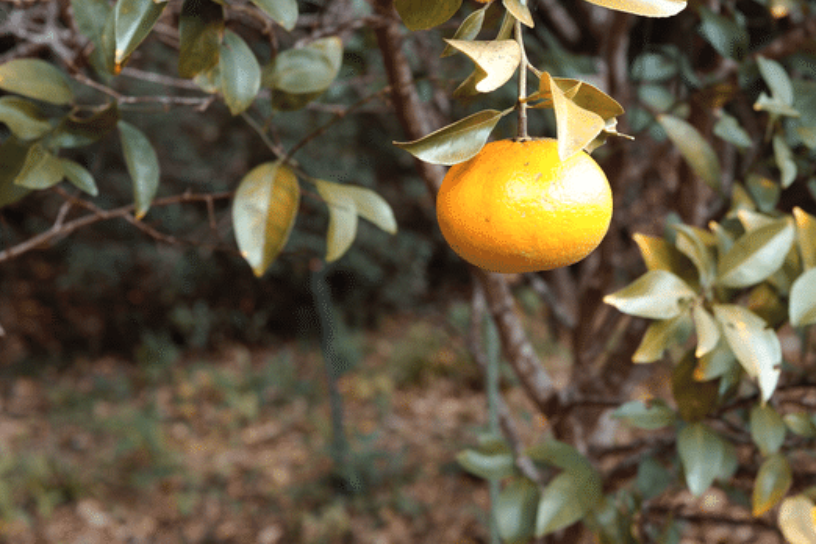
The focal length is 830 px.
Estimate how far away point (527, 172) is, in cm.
31.2
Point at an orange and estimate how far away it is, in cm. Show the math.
Position in the image: (524, 207)
Edge pixels: (438, 210), (612, 204)
Size in pixels = sqrt((612 - 438)**2 + (210 - 204)**2) = 174 px
Real size ~ 6.6 cm
Depth = focal length * real size / size in pixels = 830 * 6.6 / 174 = 31.5 cm
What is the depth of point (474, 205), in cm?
31.5
